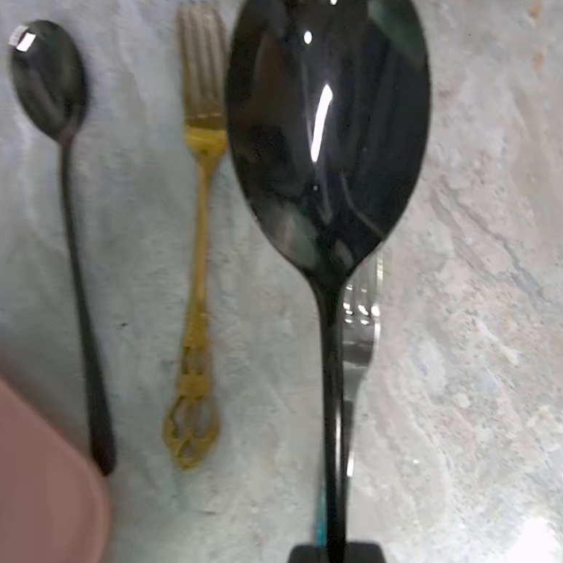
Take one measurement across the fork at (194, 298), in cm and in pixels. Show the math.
True size: about 22.9 cm
Edges: (189, 469), (204, 2)
Apparent size = sqrt((204 - 189)^2 + (469 - 2)^2) = 467 px
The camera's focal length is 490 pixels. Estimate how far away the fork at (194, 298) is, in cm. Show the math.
Depth = focal length * true size / apparent size = 490 * 22.9 / 467 = 24.0 cm
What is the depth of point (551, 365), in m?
0.228
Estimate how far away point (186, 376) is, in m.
0.231
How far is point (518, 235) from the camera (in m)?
0.240
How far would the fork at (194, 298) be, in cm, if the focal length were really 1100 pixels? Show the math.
Depth = focal length * true size / apparent size = 1100 * 22.9 / 467 = 53.9 cm
